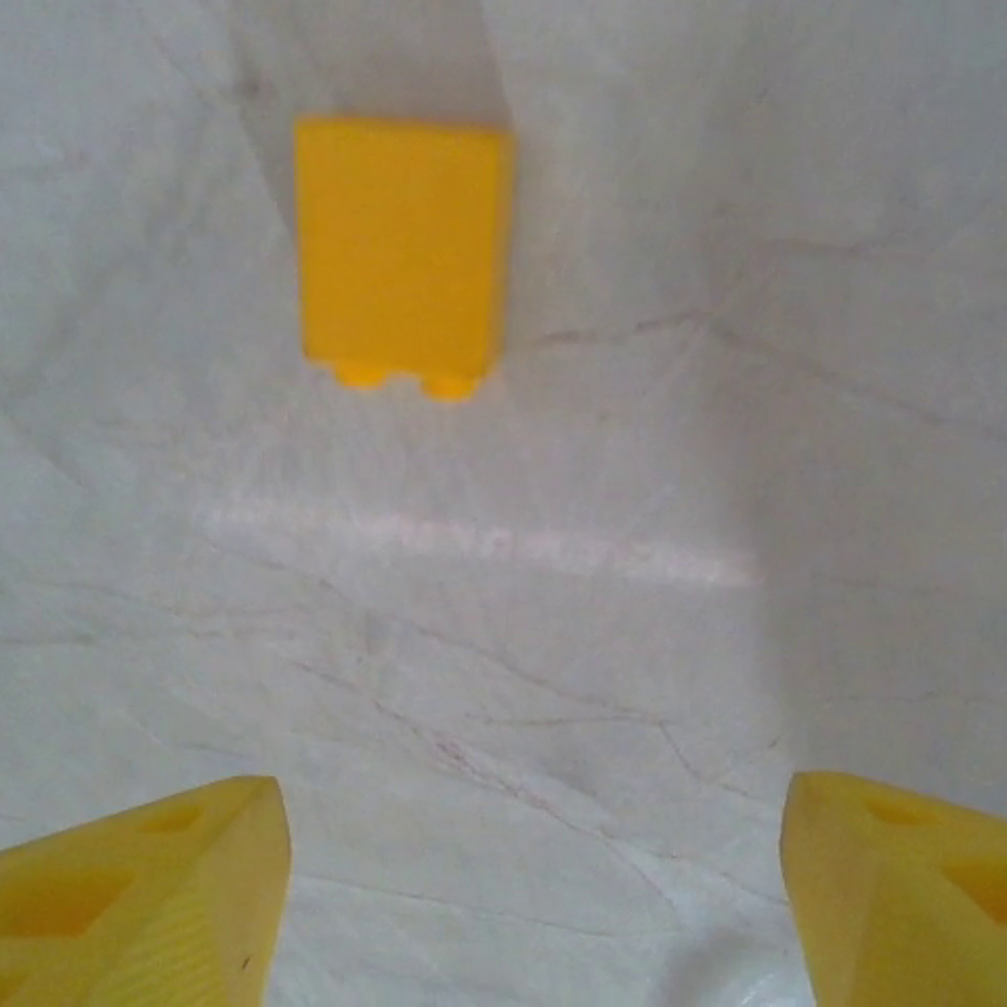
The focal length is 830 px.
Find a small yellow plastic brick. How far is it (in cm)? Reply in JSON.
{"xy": [403, 248], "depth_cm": 12.7}
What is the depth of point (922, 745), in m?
0.166
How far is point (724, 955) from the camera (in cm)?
20.1
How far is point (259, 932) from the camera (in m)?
0.085
